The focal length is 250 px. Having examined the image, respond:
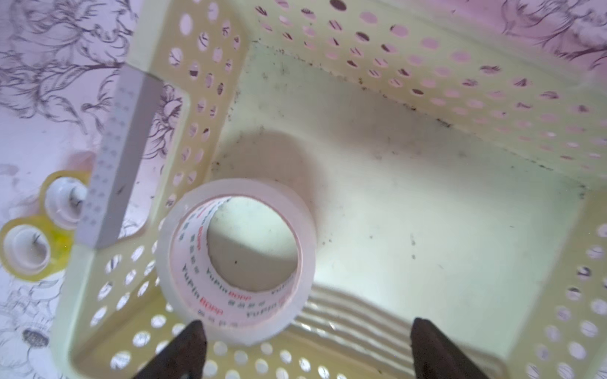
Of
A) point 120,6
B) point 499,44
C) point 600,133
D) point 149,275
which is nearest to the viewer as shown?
point 499,44

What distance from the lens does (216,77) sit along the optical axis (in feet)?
0.52

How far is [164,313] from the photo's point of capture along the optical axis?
16.8cm

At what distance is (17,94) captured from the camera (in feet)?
0.65

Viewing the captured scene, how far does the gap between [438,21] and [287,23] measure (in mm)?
83

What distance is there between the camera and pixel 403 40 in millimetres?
122

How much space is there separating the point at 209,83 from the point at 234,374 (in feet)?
0.54

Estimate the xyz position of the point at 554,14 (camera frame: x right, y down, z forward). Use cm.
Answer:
(17.8, -11.5, 17.3)

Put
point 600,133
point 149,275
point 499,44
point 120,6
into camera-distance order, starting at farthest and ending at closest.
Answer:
point 120,6, point 149,275, point 600,133, point 499,44

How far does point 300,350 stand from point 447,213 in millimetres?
146

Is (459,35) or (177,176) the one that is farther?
(177,176)

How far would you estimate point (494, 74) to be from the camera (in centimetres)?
11.7

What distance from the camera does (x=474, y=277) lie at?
18.8cm

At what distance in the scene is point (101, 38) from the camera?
0.628ft

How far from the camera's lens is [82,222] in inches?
4.48

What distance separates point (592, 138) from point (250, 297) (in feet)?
0.75

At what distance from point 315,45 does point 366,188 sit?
9.7cm

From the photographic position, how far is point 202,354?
0.09m

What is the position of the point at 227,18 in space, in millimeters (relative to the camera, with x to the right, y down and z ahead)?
(-43, -92, 147)

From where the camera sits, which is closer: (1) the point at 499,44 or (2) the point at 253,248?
(1) the point at 499,44

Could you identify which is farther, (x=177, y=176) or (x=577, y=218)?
(x=577, y=218)

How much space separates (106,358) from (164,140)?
134 mm

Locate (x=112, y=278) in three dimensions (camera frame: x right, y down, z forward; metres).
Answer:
(-0.099, 0.044, 0.132)
